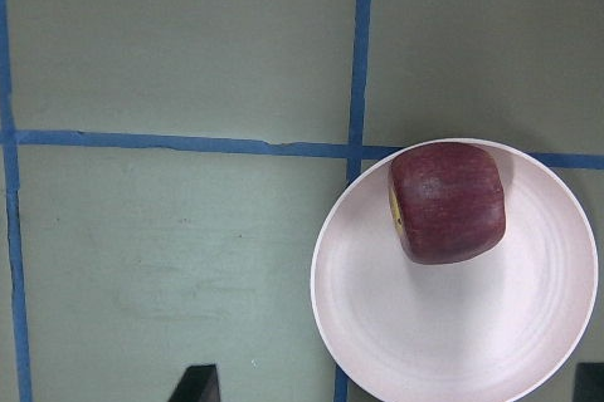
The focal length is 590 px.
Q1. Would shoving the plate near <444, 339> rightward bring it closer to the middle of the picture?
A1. no

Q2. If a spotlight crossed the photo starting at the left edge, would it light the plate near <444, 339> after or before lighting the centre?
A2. after

